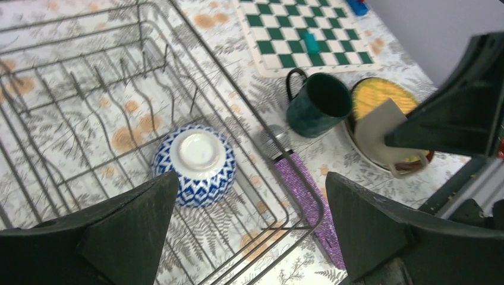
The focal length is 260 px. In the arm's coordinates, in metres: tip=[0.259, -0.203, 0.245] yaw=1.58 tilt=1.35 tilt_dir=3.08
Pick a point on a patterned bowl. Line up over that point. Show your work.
Patterned bowl: pixel (195, 152)
Spot straight below the gripper: (199, 232)
Offset right in the picture ≈ -0.022 m
Offset up in the picture ≈ 0.080 m
Picture right, in the arm's axes = (cos(yaw), sin(yaw)) = (cos(1.58), sin(1.58)) = (-0.009, 1.000)
Picture up, in the arm's axes = (-sin(yaw), cos(yaw)) = (-1.000, -0.009)
Move = offset right · picture right + offset up · picture up = -0.022 · (-0.009, 1.000) + 0.080 · (-1.000, -0.009) = (-0.080, -0.023) m
New position = tip + move = (0.259, -0.203) + (-0.080, -0.023) = (0.179, -0.226) m
Distance to move = √((-0.080)² + (-0.023)²) = 0.083 m
Already lined up (within 0.02 m)? 0.083 ≥ 0.02, so no
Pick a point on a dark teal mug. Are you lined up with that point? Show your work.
Dark teal mug: pixel (328, 97)
Spot straight below the gripper: (199, 232)
Offset right in the picture ≈ 0.201 m
Offset up in the picture ≈ 0.234 m
Picture right, in the arm's axes = (cos(yaw), sin(yaw)) = (cos(1.58), sin(1.58)) = (-0.009, 1.000)
Picture up, in the arm's axes = (-sin(yaw), cos(yaw)) = (-1.000, -0.009)
Move = offset right · picture right + offset up · picture up = 0.201 · (-0.009, 1.000) + 0.234 · (-1.000, -0.009) = (-0.236, 0.199) m
New position = tip + move = (0.259, -0.203) + (-0.236, 0.199) = (0.023, -0.004) m
Distance to move = √((-0.236)² + 0.199²) = 0.309 m
Lined up (within 0.02 m)? 0.309 ≥ 0.02, so no
